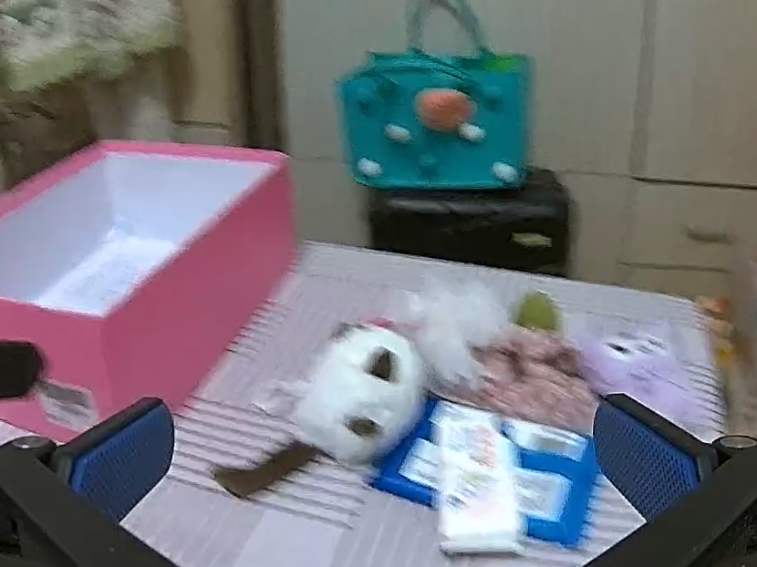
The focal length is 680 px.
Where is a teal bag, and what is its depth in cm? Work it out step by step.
Pixel: (438, 121)
Endpoints: (340, 80), (530, 83)
Apparent span = √((530 − 340)² + (83 − 80)²) = 190 px
Actual span ≈ 29.6 cm
Distance from the camera = focal length × actual span / apparent span = 680 × 29.6 / 190 = 105.9 cm
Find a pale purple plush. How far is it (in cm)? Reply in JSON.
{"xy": [634, 358], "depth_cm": 42.2}
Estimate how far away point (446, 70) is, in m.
1.004
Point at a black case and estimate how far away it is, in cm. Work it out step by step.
Pixel: (470, 226)
Endpoints: (366, 198), (573, 225)
Apparent span = √((573 − 366)² + (225 − 198)²) = 209 px
Actual span ≈ 33.7 cm
Distance from the camera = focal length × actual span / apparent span = 680 × 33.7 / 209 = 109.6 cm
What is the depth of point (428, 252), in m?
1.098
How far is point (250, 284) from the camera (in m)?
0.521
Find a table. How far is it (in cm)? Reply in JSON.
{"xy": [301, 541], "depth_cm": 32.9}
